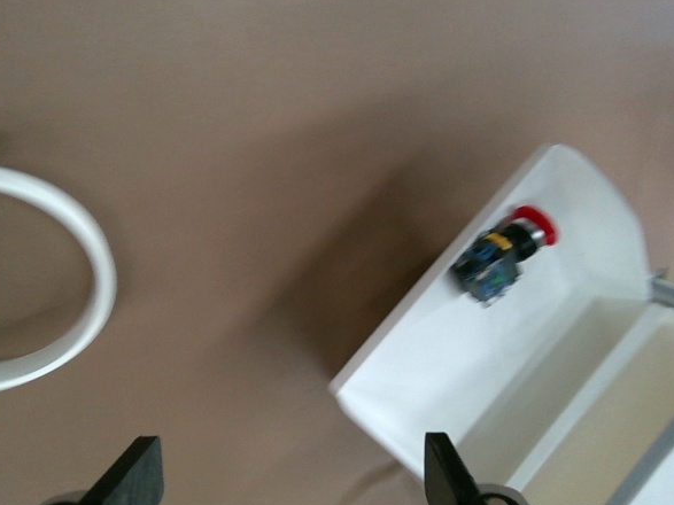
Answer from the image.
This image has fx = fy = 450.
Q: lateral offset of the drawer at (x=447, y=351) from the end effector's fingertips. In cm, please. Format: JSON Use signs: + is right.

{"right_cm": 11.3}

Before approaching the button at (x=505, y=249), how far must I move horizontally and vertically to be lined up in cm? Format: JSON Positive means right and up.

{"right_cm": 13.8, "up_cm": 6.8}

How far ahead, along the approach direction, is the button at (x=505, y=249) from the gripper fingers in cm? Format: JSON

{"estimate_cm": 15.4}

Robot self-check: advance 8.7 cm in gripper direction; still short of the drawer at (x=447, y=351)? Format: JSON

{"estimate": true}

